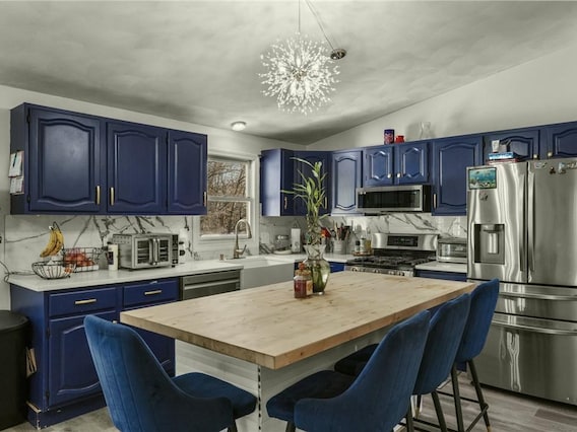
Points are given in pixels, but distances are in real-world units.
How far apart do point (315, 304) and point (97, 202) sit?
2.22 m

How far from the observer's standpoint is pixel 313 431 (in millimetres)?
1488

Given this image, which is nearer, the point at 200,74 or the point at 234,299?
the point at 234,299

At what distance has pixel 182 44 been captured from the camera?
10.2ft

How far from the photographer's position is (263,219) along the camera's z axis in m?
5.34

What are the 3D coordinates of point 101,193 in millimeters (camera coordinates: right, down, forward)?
(-1503, -184, 3515)

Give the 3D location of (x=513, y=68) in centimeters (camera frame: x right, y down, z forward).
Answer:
(223, -147, 423)

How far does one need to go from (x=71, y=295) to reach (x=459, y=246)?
3527mm

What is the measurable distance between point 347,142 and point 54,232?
356cm

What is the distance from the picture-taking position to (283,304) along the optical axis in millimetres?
2123

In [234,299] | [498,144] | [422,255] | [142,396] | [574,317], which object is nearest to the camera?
[142,396]

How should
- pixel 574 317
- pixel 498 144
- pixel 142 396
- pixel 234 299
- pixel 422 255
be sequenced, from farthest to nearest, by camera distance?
pixel 422 255 > pixel 498 144 > pixel 574 317 > pixel 234 299 > pixel 142 396

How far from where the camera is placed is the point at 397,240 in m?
4.95

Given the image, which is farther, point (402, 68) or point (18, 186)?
point (402, 68)

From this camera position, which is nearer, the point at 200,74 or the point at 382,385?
the point at 382,385

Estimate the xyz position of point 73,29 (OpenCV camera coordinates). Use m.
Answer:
(-1.35, -1.17, 2.75)

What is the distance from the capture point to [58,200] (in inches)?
129

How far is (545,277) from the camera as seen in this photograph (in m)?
3.19

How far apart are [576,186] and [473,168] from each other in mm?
759

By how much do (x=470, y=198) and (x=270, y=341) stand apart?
2693 millimetres

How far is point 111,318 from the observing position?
127 inches

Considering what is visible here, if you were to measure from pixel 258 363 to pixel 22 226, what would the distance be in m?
2.82

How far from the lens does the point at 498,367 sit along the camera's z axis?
11.1 ft
